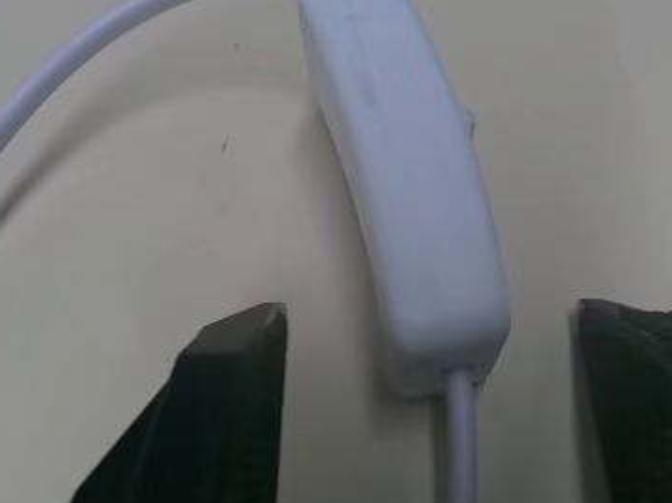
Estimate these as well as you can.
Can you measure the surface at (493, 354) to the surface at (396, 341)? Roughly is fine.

1 centimetre.

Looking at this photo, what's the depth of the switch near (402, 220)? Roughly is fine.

9 centimetres.

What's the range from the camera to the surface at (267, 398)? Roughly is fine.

10 centimetres.

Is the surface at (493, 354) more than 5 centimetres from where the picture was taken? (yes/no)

Yes.

